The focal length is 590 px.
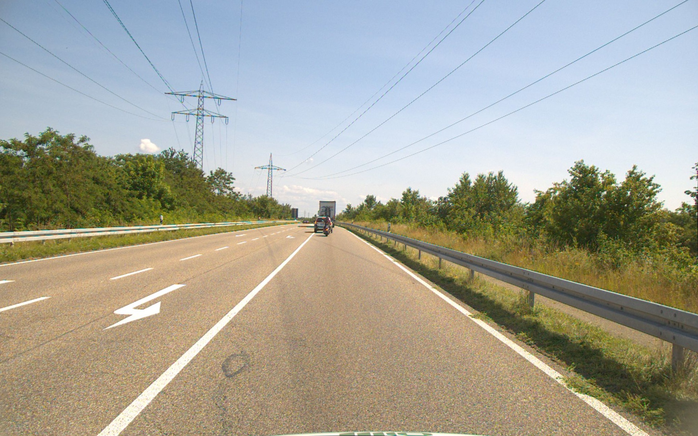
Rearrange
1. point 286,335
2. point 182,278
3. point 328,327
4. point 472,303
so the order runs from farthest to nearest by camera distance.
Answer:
point 182,278 → point 472,303 → point 328,327 → point 286,335

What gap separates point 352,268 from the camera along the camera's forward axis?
17.7m

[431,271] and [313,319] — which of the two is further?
[431,271]

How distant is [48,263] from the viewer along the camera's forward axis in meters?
17.1

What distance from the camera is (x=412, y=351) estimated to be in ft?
22.0

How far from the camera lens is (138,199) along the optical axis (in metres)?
46.5

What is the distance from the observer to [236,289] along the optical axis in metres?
12.2

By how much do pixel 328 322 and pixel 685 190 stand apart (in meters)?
14.8

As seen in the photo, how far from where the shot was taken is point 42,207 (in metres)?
32.6

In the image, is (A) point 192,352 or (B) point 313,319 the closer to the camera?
(A) point 192,352

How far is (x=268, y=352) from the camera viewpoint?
655cm

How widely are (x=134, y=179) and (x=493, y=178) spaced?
42580 mm

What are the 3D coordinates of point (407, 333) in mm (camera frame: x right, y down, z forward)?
(694, 1498, 7759)

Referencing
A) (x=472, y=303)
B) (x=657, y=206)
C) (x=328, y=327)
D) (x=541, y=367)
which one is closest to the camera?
(x=541, y=367)

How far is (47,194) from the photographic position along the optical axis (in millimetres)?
33320

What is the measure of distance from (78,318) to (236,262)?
35.3ft

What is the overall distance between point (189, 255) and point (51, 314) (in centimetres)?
1322

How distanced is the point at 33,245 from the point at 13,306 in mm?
11469

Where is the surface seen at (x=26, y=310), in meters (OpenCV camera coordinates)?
(-5.03, 1.40, 8.99)

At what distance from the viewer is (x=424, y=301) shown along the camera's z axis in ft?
36.0

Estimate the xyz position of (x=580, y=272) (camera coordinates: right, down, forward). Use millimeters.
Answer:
(6409, 1576, 16657)

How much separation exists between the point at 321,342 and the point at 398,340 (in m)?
0.99

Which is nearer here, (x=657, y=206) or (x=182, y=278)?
(x=182, y=278)
